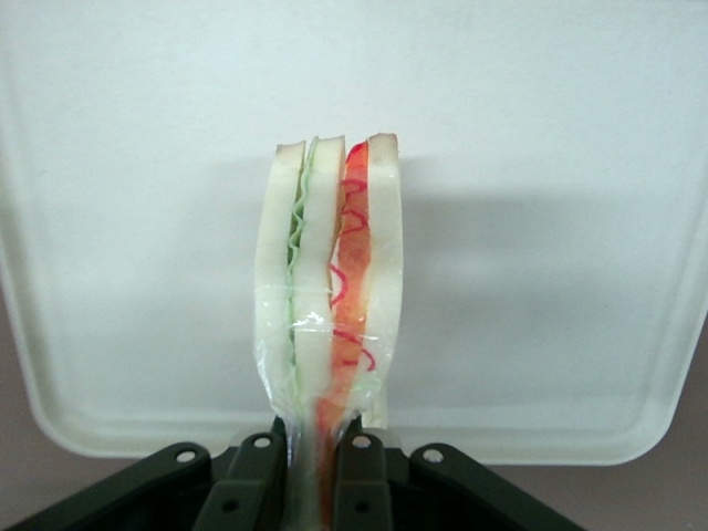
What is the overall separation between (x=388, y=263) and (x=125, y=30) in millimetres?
174

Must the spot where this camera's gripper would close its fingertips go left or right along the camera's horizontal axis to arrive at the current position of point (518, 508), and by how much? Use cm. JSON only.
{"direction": "right", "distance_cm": 4.6}

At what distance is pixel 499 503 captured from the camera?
0.09 m

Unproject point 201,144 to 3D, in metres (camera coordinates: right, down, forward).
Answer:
(-0.078, -0.063, 0.214)

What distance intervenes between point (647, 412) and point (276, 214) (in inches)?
10.22

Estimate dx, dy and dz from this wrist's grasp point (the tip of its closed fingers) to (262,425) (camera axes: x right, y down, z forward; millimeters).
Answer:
(-47, 44, 104)

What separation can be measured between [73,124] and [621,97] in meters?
0.27

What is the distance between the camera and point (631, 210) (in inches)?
8.80

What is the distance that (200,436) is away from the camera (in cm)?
27.0

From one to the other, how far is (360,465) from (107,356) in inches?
8.15

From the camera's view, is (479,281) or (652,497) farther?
(652,497)

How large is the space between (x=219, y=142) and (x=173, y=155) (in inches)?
0.98

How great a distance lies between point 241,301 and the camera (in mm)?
241

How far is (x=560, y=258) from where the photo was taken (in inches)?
9.11

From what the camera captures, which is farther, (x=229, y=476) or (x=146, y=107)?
(x=146, y=107)

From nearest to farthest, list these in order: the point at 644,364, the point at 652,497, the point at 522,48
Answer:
1. the point at 522,48
2. the point at 644,364
3. the point at 652,497

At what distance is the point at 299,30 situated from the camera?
198 millimetres

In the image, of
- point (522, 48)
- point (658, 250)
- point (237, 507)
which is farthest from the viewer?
point (658, 250)

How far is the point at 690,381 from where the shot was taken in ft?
0.82

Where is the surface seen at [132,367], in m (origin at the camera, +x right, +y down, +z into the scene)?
(-0.134, 0.057, 0.254)

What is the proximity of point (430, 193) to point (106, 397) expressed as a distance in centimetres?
22.8

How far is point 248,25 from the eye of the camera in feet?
0.65

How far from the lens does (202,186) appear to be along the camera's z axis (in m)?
0.22

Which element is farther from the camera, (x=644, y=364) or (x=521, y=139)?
(x=644, y=364)

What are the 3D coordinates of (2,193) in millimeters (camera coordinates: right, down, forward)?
(-183, -40, 220)

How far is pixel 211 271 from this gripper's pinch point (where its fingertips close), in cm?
11.2

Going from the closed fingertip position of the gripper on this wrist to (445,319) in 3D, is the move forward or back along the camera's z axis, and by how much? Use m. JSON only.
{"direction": "forward", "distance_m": 0.079}
